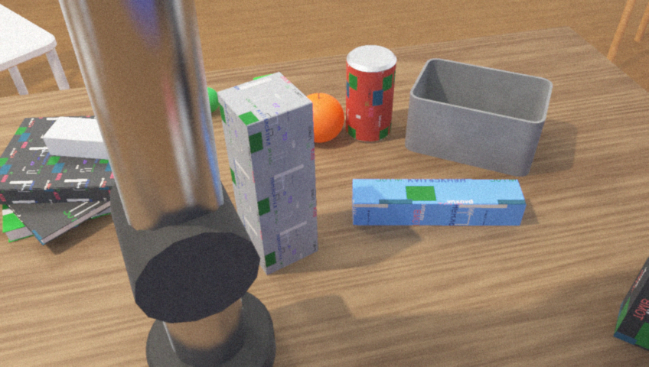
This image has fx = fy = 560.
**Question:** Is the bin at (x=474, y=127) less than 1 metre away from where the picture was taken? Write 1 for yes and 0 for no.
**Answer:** 1

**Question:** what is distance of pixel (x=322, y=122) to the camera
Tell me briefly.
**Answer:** About 0.754 metres.

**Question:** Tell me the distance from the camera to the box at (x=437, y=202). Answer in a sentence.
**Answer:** The depth is 0.651 metres.

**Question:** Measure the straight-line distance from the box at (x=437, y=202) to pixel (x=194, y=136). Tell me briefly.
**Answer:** ~0.376 metres

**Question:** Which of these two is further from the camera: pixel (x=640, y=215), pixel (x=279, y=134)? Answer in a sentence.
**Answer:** The farther one is pixel (x=640, y=215).

